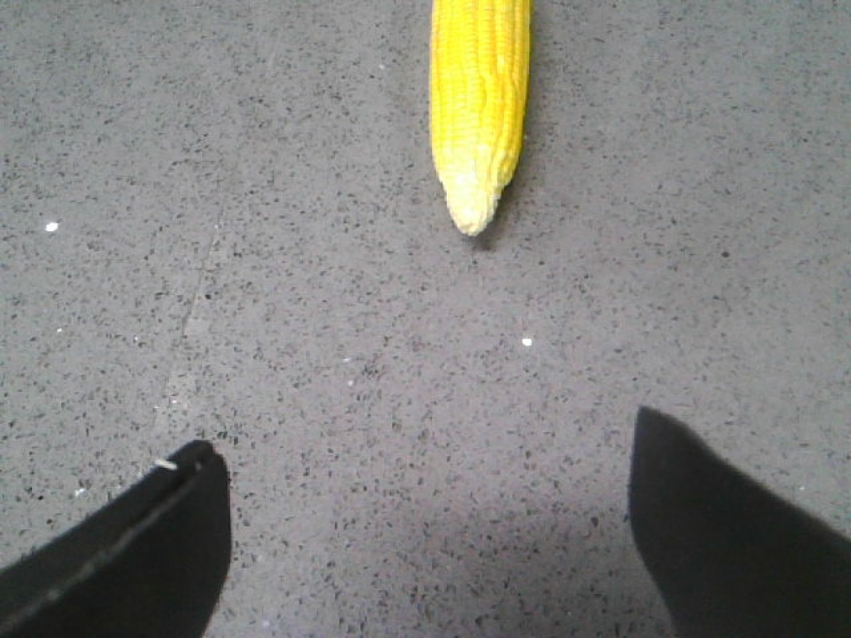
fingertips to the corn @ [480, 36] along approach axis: 23.7 cm.
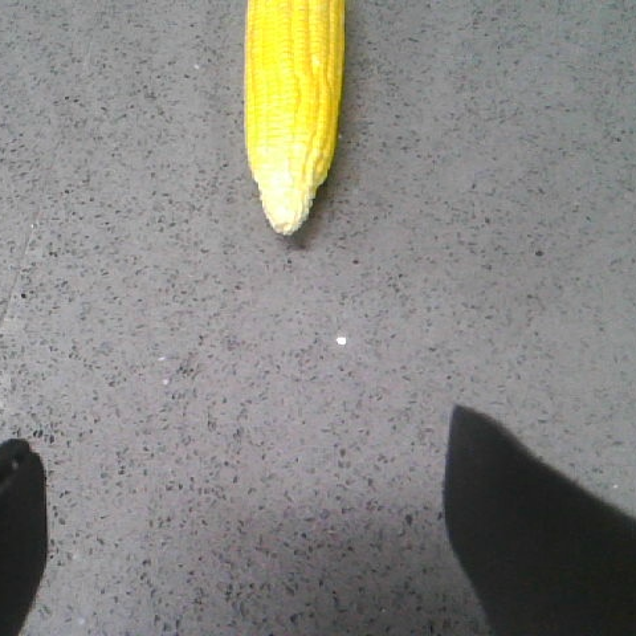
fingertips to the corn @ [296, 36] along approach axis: 23.7 cm.
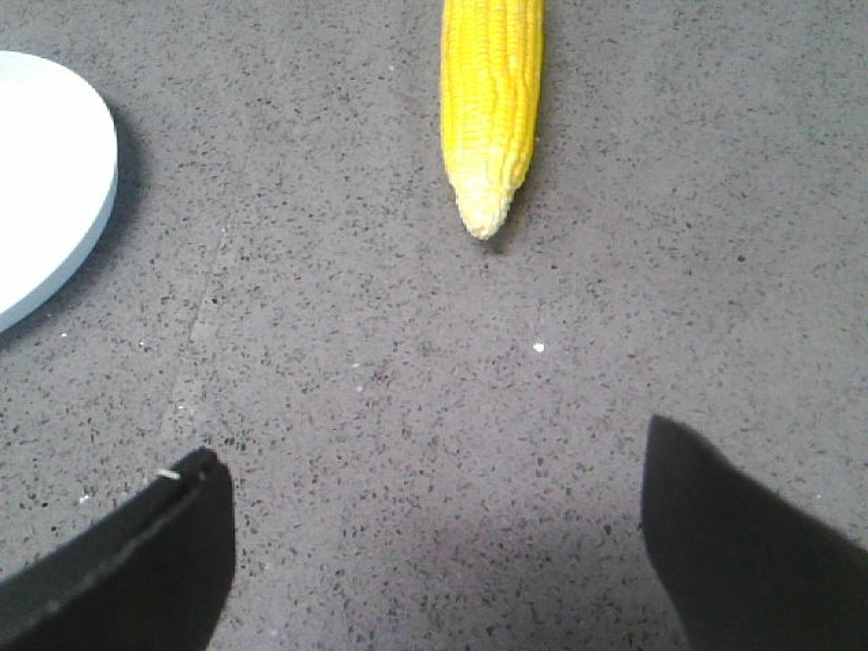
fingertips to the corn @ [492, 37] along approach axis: 23.8 cm.
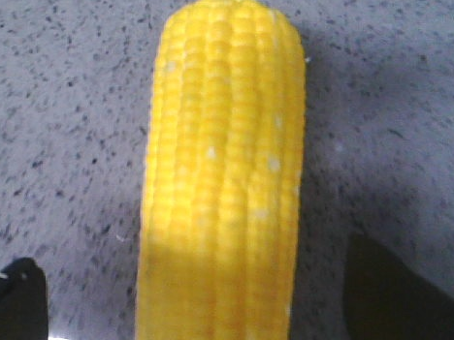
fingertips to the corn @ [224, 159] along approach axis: 2.7 cm.
